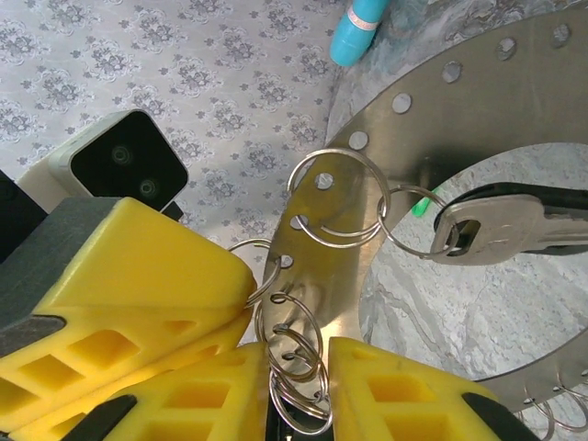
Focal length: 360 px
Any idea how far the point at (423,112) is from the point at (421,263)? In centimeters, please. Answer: approximately 21.5 centimeters
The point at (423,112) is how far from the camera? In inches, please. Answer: approximately 3.1 inches
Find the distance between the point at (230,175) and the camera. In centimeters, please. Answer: approximately 61.5 centimeters
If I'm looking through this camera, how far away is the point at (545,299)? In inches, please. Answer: approximately 6.6 inches
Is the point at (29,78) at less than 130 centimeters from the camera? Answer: yes
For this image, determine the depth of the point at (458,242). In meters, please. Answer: approximately 0.093 meters
